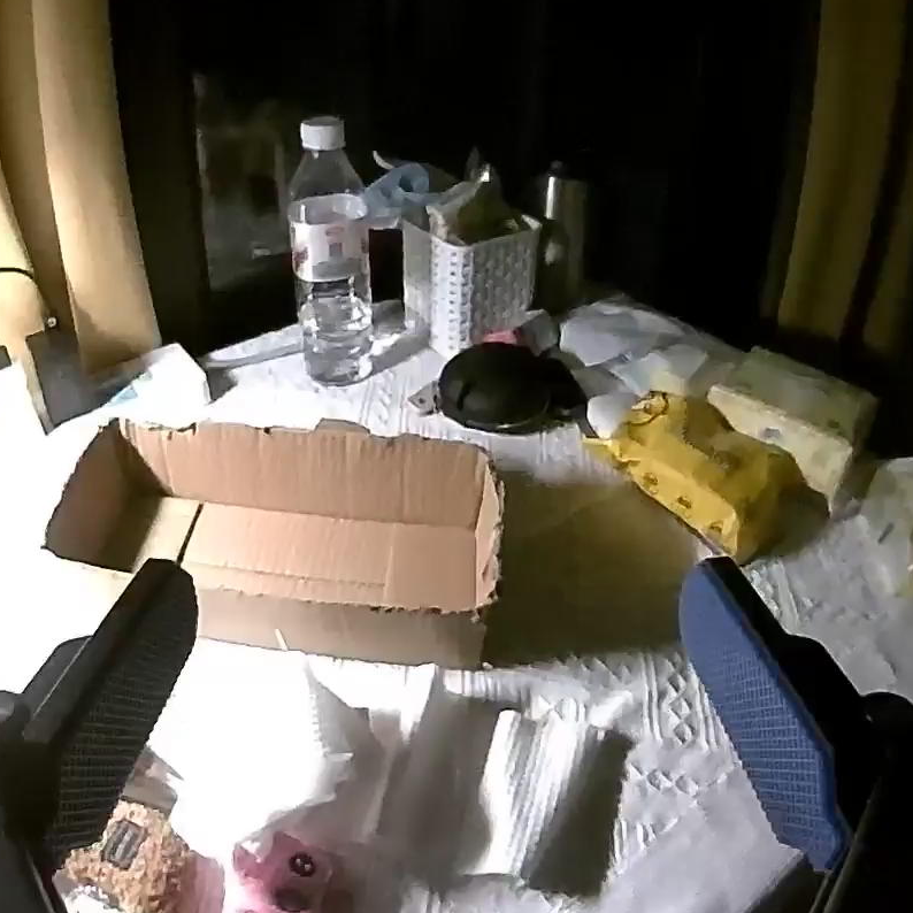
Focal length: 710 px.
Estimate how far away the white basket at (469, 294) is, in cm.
65.5
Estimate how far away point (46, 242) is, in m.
0.474
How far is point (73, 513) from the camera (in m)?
0.393
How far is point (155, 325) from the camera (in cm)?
59.2
